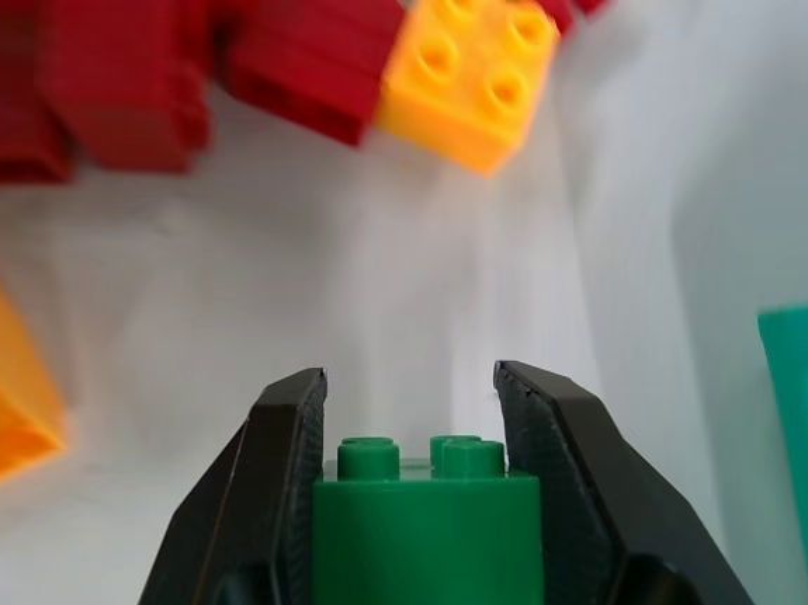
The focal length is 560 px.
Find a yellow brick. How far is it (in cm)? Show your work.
Position in the image: (467, 70)
Opposite edges: (395, 47), (539, 98)
Size in pixels = √((539 - 395)² + (98 - 47)²) = 153 px
Real size ≈ 3.4 cm
Distance = focal length · real size / size in pixels = 560 · 3.4 / 153 = 12.4 cm
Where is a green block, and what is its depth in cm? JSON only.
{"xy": [429, 562], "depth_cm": 7.4}
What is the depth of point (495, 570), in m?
0.07
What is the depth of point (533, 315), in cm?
14.4
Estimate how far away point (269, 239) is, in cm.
13.3
